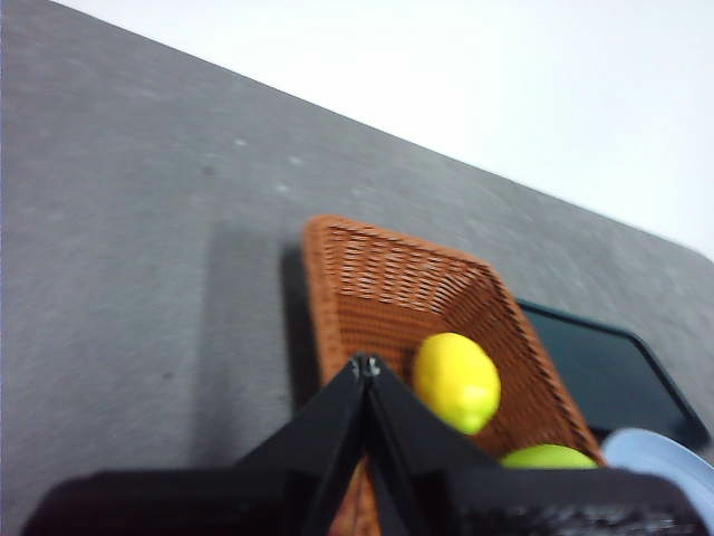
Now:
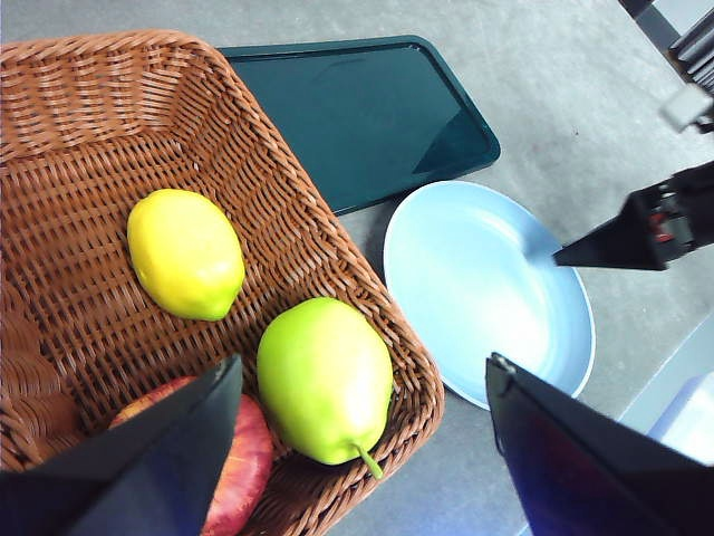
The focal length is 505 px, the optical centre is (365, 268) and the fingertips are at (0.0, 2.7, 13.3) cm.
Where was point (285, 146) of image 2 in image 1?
[538, 341]
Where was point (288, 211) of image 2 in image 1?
[531, 388]
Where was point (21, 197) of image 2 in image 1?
[353, 316]
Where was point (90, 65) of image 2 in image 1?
[420, 257]
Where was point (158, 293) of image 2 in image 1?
[436, 391]
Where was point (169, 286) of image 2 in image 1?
[446, 387]
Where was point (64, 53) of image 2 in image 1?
[412, 245]
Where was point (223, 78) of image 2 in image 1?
[500, 290]
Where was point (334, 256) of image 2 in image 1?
[567, 430]
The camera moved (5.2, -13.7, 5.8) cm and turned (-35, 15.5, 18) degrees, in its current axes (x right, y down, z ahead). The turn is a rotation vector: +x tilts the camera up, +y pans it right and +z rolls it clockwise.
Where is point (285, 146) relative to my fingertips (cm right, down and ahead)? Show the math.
In image 1: (538, 341)
Lens distortion: small
Without the rotation = (538, 341) rotated by (35, -15.5, -18) degrees = (368, -21)
Shift in y = -21 - 146 = -167 px
Pixels from centre = -21 - 268 = -289 px
Depth = (focal length × move down - pixels from centre × move ahead) / shift = (505 × (-13.7) - (-289) × 5.8) / (-167) = (-6918.5 - (-1676.2)) / (-167) = -5242.3 / (-167) = 31.4 cm
Right of the camera = (x - centre x) × depth / focal length = (285 - 365) × 31.4 / 505 = -5.0 cm
Down from the camera = (y - centre y) × depth / focal length = (146 - 268) × 31.4 / 505 = -7.6 cm
From the fingertips = (right, down, depth) - fingertips = (-5.0, -7.6, 31.4) - (0.0, 2.7, 13.3) = (-5.0, -10.3, 18.1) cm
Is that point where the fingertips would close? no
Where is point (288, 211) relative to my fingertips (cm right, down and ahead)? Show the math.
In image 1: (531, 388)
Lens distortion: small
Without the rotation = (531, 388) rotated by (35, -15.5, -18) degrees = (372, 35)
Shift in y = 35 - 211 = -176 px
Pixels from centre = 35 - 268 = -233 px
Depth = (focal length × move down - pixels from centre × move ahead) / shift = (505 × (-13.7) - (-233) × 5.8) / (-176) = (-6918.5 - (-1351.4)) / (-176) = -5567.1 / (-176) = 31.6 cm
Right of the camera = (x - centre x) × depth / focal length = (288 - 365) × 31.6 / 505 = -4.8 cm
Down from the camera = (y - centre y) × depth / focal length = (211 - 268) × 31.6 / 505 = -3.6 cm
From the fingertips = (right, down, depth) - fingertips = (-4.8, -3.6, 31.6) - (0.0, 2.7, 13.3) = (-4.8, -6.3, 18.3) cm
Is that point where the fingertips would close? no
